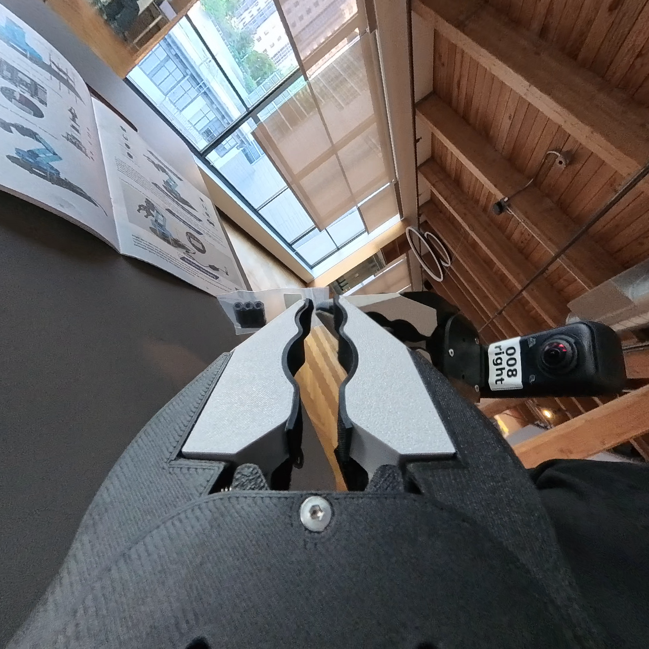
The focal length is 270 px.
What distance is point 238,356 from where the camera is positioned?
94 mm

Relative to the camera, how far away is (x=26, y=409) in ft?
0.429

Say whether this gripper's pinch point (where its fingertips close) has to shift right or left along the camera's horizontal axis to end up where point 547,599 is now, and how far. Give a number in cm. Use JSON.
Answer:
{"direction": "right", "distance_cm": 3.4}

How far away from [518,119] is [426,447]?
404.1 centimetres

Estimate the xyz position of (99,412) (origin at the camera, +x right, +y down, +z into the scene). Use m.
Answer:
(-0.131, 0.051, 0.158)

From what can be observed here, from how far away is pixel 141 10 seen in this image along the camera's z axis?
74.48 inches

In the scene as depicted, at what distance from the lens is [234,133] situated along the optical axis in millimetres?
3451

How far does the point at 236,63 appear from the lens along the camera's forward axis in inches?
113.49

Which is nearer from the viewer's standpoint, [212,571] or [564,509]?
[212,571]

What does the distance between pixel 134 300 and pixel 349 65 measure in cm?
421.6

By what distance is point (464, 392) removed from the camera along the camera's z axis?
212 mm

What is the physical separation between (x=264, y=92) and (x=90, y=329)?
13.560 ft

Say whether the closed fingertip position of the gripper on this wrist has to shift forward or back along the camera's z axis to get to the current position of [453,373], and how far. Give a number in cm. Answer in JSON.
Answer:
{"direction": "forward", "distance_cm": 5.5}

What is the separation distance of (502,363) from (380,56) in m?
4.325

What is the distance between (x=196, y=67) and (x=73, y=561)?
4046mm

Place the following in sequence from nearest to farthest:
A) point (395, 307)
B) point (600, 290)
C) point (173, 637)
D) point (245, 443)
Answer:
point (173, 637) → point (245, 443) → point (395, 307) → point (600, 290)

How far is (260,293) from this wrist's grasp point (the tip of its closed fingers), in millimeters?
37

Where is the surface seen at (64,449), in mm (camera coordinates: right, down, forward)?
(-129, 62, 135)

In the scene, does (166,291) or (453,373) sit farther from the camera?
(166,291)

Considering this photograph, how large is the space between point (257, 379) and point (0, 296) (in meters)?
0.170

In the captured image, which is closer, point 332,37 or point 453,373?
point 453,373

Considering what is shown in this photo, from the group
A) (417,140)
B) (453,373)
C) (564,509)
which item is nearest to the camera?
(453,373)

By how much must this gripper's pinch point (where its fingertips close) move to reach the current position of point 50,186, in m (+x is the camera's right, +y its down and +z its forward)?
(-0.203, -0.088, 0.050)

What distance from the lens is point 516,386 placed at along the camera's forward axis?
20.0 cm

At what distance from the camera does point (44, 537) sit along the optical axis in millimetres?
114

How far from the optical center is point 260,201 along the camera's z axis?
14.664 ft

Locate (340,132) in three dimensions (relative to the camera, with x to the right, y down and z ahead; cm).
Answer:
(23.0, -269.9, 382.4)
